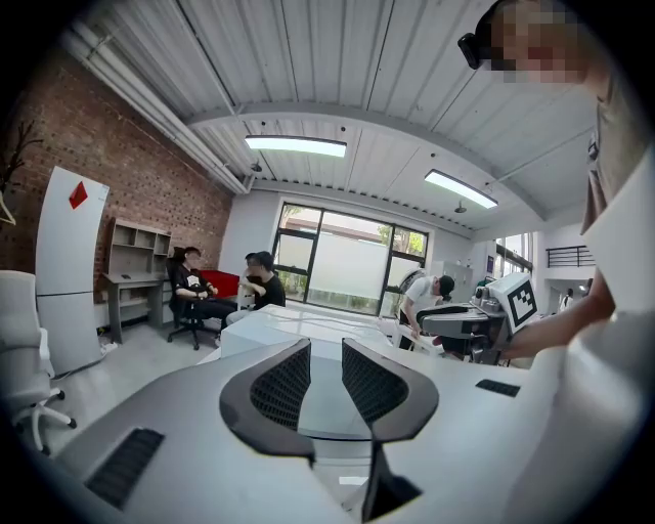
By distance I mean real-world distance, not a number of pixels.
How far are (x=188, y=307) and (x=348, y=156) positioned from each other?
9.650ft

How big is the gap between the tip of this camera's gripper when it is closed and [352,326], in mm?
495

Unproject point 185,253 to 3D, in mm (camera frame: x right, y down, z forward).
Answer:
(-1811, -142, 1572)

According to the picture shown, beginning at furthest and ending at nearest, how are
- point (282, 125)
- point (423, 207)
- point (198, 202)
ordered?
1. point (423, 207)
2. point (198, 202)
3. point (282, 125)

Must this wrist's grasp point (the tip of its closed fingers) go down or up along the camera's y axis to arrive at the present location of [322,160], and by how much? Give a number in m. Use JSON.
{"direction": "up", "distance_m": 1.737}

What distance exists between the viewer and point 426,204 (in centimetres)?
276.8

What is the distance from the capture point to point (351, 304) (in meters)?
3.453

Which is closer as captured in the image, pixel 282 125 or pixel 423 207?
pixel 282 125

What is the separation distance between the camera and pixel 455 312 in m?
0.219

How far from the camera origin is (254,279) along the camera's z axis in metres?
1.672

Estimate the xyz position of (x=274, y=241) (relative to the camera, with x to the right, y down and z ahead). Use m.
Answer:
(-1.204, -0.536, 3.422)

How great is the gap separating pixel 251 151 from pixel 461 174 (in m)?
3.344

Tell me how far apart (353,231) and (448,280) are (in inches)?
93.36

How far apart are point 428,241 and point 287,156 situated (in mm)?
3569

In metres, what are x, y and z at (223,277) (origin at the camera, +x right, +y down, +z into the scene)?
(-1.995, 0.260, 2.653)

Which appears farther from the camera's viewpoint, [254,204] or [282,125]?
[254,204]

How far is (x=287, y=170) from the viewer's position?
2.671 meters

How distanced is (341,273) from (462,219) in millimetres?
3108

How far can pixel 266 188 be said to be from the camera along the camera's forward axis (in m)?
3.088

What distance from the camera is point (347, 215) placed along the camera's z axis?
347.1 centimetres

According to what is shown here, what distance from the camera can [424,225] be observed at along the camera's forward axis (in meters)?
3.189

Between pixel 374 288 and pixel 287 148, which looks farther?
pixel 374 288

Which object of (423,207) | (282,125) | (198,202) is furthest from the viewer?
(423,207)

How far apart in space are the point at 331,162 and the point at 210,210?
2433mm

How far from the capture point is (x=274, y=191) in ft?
10.549

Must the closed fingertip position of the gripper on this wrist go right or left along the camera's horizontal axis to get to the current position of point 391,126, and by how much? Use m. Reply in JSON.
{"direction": "right", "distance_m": 0.643}

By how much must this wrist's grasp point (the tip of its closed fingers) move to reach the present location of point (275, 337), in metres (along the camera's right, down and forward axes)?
(-0.141, 0.135, 0.258)
